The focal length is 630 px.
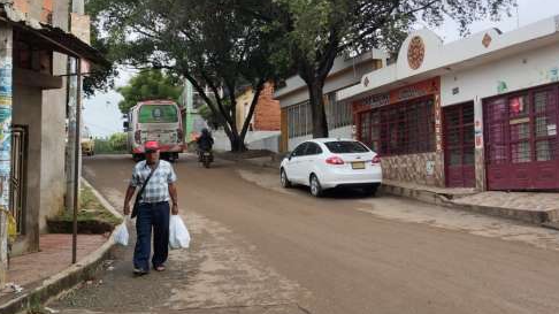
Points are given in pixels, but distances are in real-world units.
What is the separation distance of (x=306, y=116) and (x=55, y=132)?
17.4 m

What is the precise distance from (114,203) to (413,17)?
11.6m

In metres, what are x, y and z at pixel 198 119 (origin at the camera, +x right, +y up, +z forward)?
(-7.33, 3.43, 56.61)

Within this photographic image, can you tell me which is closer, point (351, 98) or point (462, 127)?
point (462, 127)

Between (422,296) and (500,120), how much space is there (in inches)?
399

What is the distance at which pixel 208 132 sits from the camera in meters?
25.4

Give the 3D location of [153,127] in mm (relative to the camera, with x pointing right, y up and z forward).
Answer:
(-5275, 1252, 26167)

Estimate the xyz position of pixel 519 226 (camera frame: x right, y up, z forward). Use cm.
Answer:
(435, -124, 1177)

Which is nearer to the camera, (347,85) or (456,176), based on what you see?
(456,176)

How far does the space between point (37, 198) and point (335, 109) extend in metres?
18.3

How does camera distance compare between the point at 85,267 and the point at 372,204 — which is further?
the point at 372,204

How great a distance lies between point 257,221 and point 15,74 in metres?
5.51

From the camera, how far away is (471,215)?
13.2 meters

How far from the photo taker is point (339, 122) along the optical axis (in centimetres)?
2512

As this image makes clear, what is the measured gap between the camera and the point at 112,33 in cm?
2745

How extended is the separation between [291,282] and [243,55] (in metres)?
21.7

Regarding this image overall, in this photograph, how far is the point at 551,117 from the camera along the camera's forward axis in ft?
45.1

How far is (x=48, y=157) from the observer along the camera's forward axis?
11.5 m

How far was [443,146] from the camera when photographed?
17.3m

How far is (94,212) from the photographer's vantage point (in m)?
12.1

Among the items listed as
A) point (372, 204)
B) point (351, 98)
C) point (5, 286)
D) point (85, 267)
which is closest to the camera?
point (5, 286)

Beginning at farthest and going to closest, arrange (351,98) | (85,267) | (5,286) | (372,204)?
(351,98) > (372,204) > (85,267) > (5,286)

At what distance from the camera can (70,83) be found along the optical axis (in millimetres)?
12770
